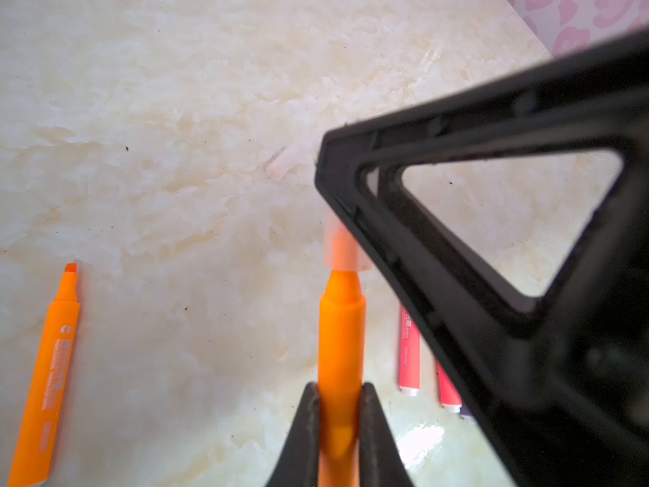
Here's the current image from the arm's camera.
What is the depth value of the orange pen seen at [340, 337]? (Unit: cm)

About 8.4cm

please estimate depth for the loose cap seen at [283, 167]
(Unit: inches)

About 10.7in

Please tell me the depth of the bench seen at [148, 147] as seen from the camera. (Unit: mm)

About 250mm

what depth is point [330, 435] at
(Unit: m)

About 0.087m

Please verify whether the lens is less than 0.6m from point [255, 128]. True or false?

True

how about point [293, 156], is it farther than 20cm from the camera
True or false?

True

